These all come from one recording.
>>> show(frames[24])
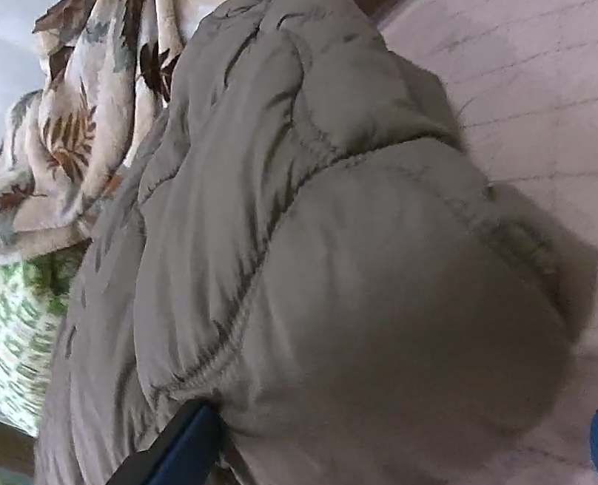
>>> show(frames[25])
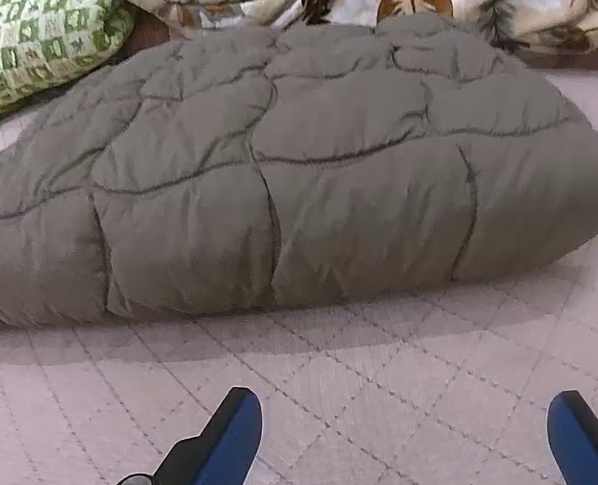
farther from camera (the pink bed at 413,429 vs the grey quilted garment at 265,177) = The grey quilted garment.
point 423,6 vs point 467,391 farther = Point 423,6.
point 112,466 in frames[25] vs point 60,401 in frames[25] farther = Point 60,401 in frames[25].
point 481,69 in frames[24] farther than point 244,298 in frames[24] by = 12.1 centimeters.
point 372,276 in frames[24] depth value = 8.3 centimeters.
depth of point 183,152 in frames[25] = 24.1 centimeters.
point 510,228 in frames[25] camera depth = 21.4 centimeters.
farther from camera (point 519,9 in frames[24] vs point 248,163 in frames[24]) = Point 519,9 in frames[24].
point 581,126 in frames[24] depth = 15.0 centimeters.
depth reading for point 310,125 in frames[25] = 24.1 centimeters.
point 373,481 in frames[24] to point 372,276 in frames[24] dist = 5.4 centimeters.
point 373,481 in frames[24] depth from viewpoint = 9.8 centimeters.
